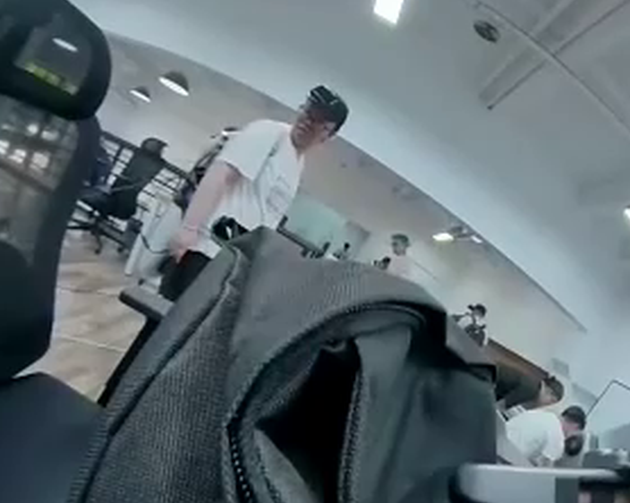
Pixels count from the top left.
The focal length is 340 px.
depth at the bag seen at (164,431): 0.1m
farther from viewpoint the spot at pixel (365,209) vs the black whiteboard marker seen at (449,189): Can't see any black whiteboard marker
